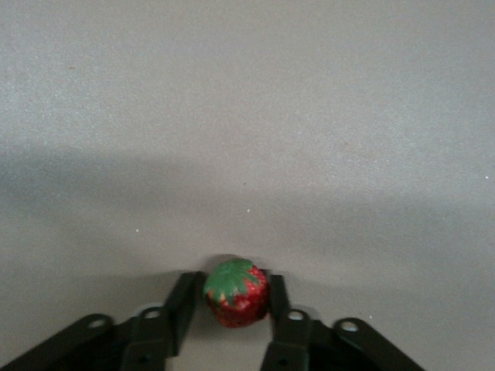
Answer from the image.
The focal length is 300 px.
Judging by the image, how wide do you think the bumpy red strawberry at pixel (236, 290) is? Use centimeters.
Approximately 2.9 centimeters.
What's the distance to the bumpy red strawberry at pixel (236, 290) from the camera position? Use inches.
It's 5.4 inches away.
